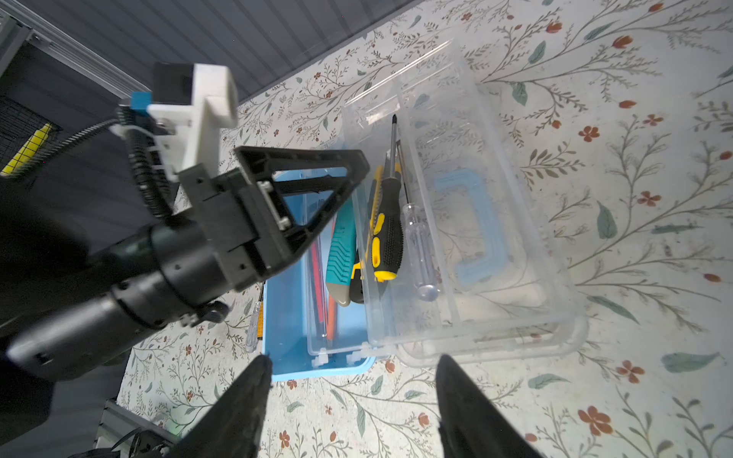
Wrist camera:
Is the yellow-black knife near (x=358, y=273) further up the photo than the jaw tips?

yes

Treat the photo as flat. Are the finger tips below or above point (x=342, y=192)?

below

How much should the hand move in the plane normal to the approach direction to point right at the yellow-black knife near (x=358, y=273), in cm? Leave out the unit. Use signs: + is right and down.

(0.7, 6.9)

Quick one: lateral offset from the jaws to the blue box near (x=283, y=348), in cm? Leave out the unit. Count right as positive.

-8.8

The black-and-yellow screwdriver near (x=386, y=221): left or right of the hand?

right

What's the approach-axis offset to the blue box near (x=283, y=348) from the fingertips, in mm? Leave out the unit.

170

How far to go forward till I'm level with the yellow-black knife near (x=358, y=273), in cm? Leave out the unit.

14.6

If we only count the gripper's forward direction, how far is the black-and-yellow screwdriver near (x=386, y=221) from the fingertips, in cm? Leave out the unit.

12.8

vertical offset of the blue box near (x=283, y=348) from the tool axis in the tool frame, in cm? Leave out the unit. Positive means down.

20.1

